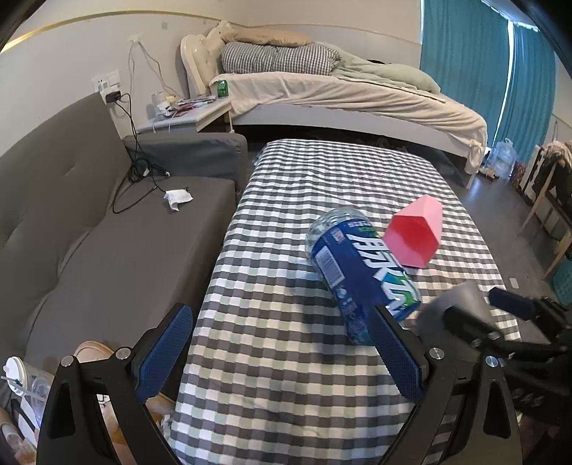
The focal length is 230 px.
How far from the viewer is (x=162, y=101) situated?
35.01 inches

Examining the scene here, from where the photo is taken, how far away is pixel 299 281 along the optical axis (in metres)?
0.224

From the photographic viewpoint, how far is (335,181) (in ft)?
1.184

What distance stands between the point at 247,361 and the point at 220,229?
21.98 inches

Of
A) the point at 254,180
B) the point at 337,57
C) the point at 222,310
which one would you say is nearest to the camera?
the point at 222,310

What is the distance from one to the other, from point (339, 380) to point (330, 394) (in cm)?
1.5

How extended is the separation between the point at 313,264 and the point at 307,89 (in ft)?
4.351

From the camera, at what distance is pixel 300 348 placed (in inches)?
6.83

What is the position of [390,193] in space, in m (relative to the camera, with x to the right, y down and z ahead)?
(0.171, -0.064, 0.338)

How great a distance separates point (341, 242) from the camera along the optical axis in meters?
0.177

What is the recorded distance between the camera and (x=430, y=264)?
0.236 metres

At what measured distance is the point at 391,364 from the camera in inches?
3.07

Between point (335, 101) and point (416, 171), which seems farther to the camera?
point (335, 101)

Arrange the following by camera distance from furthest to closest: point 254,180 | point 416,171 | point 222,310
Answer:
1. point 416,171
2. point 254,180
3. point 222,310

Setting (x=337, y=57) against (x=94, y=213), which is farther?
(x=337, y=57)

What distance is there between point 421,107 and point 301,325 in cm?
149.3

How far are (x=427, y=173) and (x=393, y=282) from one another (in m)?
0.380

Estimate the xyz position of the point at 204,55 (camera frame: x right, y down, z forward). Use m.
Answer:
(-0.535, -1.201, 1.102)

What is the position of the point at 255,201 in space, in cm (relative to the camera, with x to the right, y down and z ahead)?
(-4.3, -4.4, 31.8)

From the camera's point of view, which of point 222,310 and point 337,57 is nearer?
point 222,310

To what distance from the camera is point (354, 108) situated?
3.869ft

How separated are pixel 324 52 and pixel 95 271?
172.9cm

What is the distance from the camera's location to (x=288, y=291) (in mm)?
216
